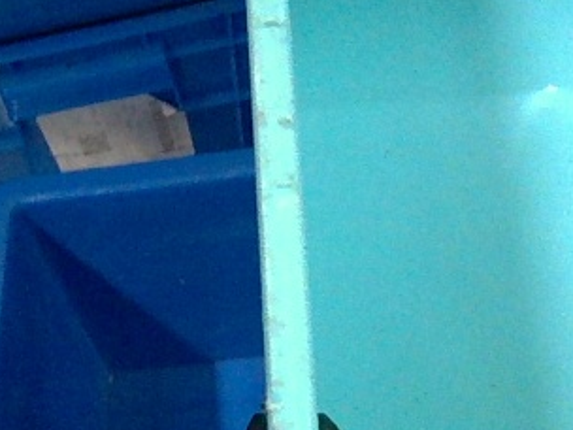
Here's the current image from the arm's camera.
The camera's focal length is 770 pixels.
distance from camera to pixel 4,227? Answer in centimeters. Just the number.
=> 33.8
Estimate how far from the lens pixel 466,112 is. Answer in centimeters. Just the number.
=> 17.9
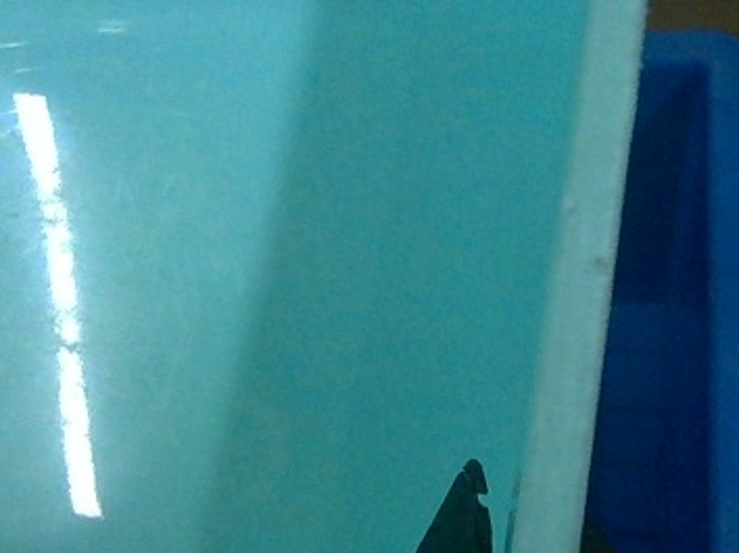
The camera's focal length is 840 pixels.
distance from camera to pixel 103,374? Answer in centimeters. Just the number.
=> 17.2
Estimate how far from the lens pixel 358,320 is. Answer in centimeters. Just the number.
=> 16.1
